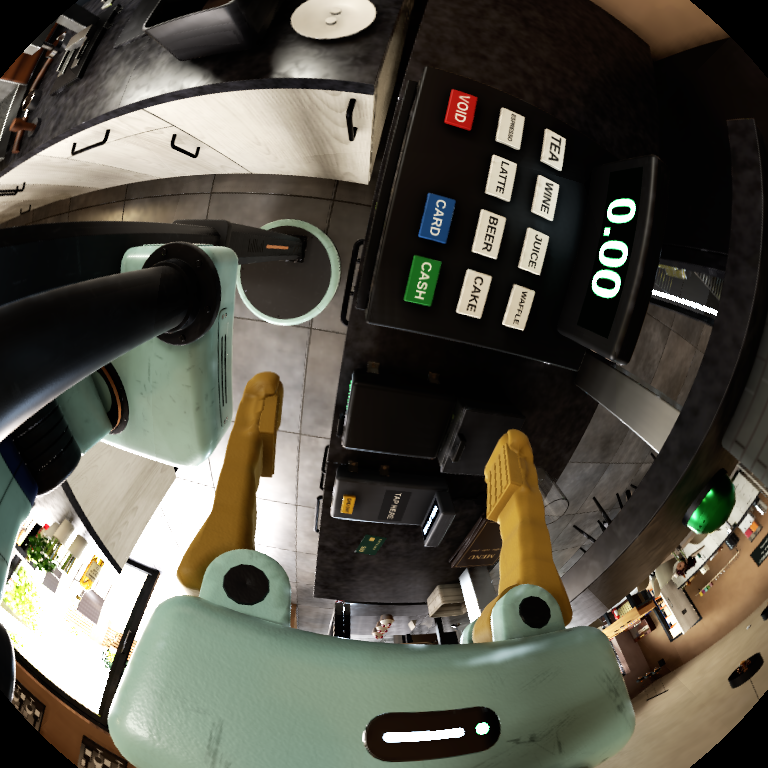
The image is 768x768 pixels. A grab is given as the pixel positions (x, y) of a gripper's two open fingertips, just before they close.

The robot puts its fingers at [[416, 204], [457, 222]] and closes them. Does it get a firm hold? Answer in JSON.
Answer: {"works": true}

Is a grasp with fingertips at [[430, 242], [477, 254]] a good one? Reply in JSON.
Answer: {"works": false, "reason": "finger_hits_object"}

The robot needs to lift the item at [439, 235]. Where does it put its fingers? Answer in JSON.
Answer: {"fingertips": [[411, 212], [458, 225]]}

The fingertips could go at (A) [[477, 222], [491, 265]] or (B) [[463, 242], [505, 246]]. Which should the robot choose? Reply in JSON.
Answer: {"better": "B", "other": "finger_hits_object"}

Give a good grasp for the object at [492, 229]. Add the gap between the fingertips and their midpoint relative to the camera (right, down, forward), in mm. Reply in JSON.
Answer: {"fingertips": [[465, 227], [506, 242]], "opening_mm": 52, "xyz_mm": [112, -163, 282]}

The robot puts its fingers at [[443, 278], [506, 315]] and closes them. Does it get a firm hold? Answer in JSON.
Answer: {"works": false, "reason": "blocked"}

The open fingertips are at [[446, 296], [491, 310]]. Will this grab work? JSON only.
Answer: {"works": true}

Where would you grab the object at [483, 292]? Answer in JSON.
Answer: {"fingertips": [[450, 287], [492, 298]]}

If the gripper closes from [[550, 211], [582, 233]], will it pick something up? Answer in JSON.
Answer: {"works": false, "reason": "finger_hits_object"}

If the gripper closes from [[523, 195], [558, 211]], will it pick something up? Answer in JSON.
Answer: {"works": true}

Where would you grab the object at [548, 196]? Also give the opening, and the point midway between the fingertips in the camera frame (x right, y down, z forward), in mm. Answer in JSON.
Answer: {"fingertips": [[524, 190], [559, 206]], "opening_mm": 51, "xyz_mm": [185, -216, 263]}

